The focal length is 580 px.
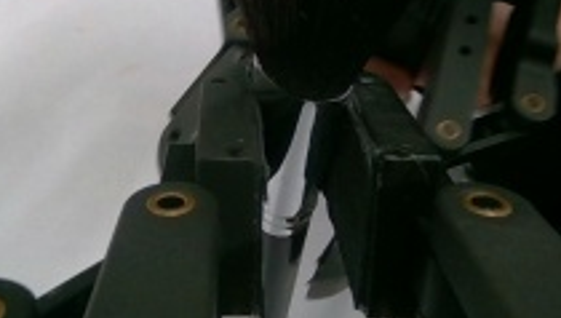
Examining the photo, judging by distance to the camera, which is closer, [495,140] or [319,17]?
[319,17]

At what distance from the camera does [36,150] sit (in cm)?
24.3

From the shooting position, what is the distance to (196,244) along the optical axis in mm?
67

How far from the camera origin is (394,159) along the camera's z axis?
8.1cm

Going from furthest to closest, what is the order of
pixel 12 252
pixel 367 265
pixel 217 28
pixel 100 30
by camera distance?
pixel 217 28 > pixel 100 30 > pixel 12 252 > pixel 367 265

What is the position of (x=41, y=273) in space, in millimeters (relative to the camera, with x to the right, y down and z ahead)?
(-91, 43, 217)

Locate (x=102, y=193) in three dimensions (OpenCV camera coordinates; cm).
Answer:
(-7.7, 1.5, 24.8)

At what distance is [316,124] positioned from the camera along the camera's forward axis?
103mm

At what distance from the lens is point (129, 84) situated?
28.8 cm

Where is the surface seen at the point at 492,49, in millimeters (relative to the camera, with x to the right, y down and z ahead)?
(62, -32, 172)

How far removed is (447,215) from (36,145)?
8.37 inches

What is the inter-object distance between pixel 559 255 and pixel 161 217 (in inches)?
1.80

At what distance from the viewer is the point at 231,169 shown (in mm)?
83

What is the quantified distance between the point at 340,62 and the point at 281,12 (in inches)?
0.49

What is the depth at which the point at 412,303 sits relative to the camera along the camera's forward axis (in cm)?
8.8

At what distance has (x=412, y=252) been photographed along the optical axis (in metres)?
0.086

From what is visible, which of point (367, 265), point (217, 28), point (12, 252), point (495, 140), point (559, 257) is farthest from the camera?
point (217, 28)

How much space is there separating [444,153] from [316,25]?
7.3 cm

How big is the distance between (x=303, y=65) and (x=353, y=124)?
0.048ft

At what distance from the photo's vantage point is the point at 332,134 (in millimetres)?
105

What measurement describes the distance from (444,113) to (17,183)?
0.568 feet

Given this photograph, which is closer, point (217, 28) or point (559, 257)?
point (559, 257)
